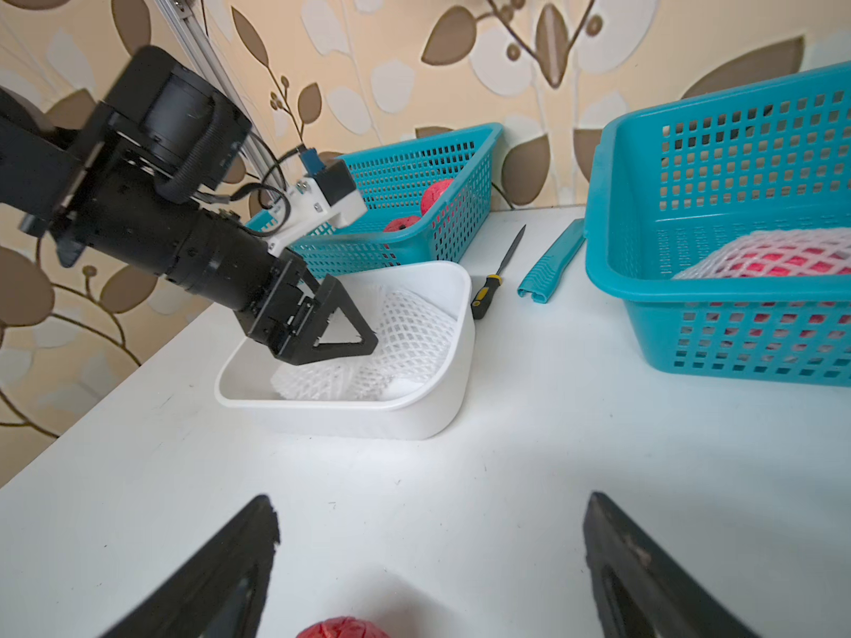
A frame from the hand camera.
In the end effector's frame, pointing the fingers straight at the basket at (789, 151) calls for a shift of 12.6in to the right and 2.6in up.
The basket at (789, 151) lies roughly 17.0in from the fingertips.
